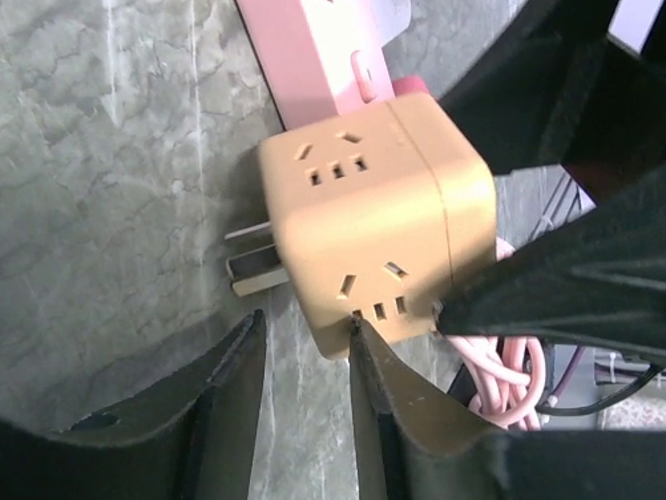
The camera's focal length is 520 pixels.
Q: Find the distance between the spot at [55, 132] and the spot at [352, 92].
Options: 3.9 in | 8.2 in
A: 3.9 in
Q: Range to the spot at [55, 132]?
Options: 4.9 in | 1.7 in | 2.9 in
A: 4.9 in
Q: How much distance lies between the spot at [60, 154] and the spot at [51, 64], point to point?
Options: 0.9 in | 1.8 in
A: 0.9 in
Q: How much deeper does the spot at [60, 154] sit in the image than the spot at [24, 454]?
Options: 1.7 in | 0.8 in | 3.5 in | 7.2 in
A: 3.5 in
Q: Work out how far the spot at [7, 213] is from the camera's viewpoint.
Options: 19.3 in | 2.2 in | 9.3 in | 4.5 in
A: 4.5 in
